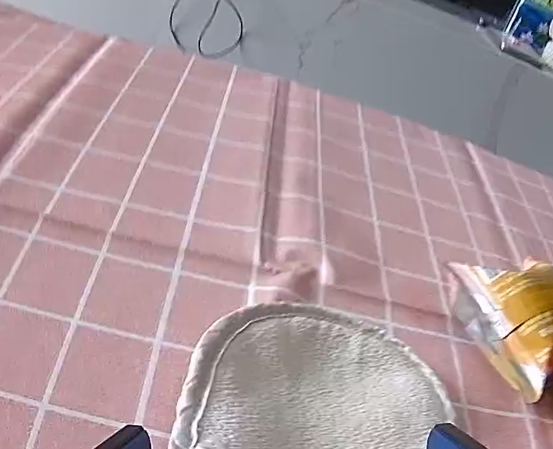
The spot at (314, 49) vs the spot at (64, 119): how much deeper into the scene is the first?
[A] 109 cm
[B] 51 cm
Answer: [A] 109 cm
what is distance of the spot at (439, 99) to the camera
[A] 582 cm
[B] 296 cm
[C] 151 cm
[D] 1143 cm
Answer: [C] 151 cm
How far is the spot at (25, 126) from me, looking through this camera?
[A] 64 cm
[B] 36 cm
[C] 116 cm
[D] 20 cm
Answer: [B] 36 cm
What distance separates the spot at (469, 69) from the camera?
[A] 282 cm
[B] 39 cm
[C] 75 cm
[D] 145 cm
Answer: [D] 145 cm
